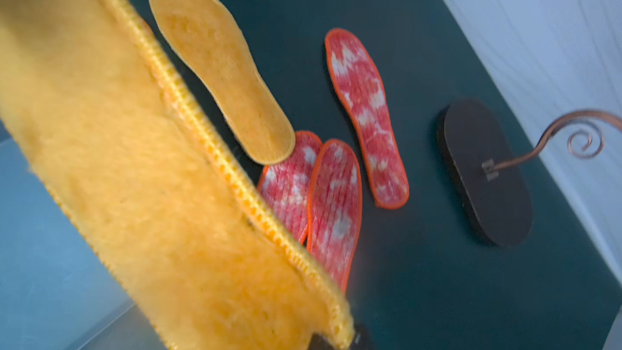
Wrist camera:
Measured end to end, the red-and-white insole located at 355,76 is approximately twenty-five centimetres.
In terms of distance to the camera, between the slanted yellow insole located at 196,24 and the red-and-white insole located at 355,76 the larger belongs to the red-and-white insole.
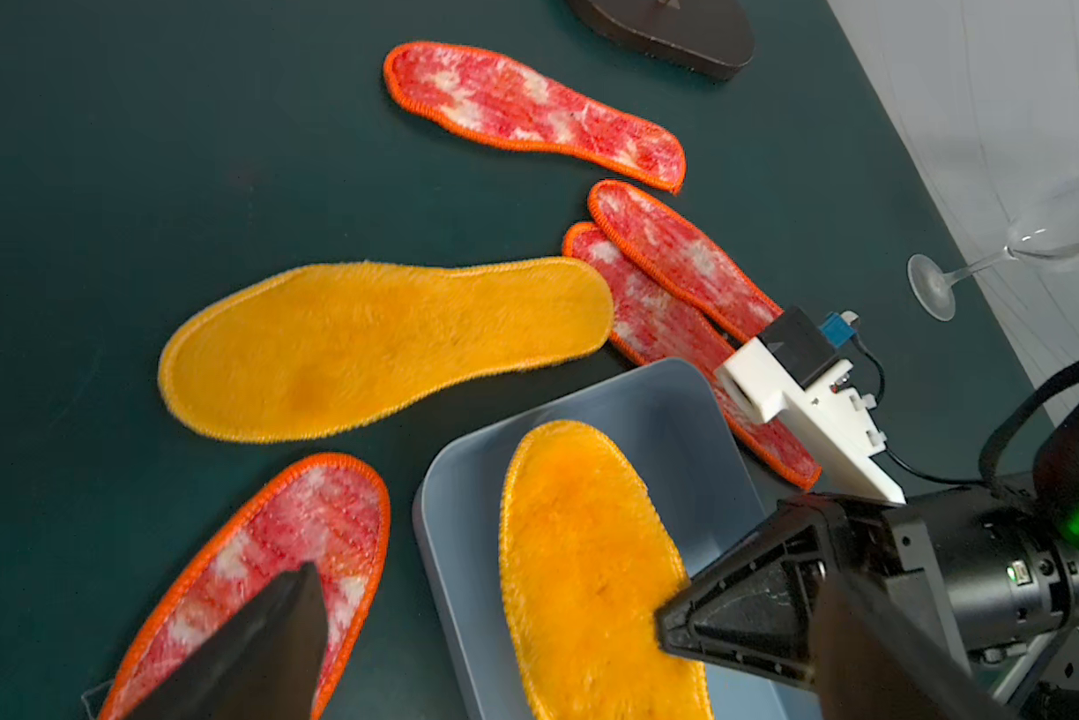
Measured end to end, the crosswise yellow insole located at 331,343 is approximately twenty-three centimetres.
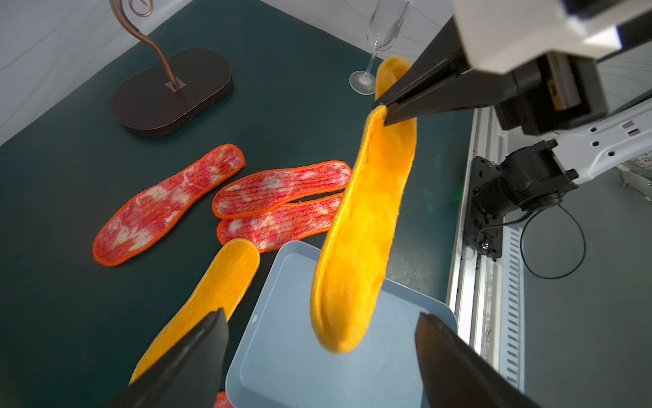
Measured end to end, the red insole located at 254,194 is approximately twenty-four centimetres.
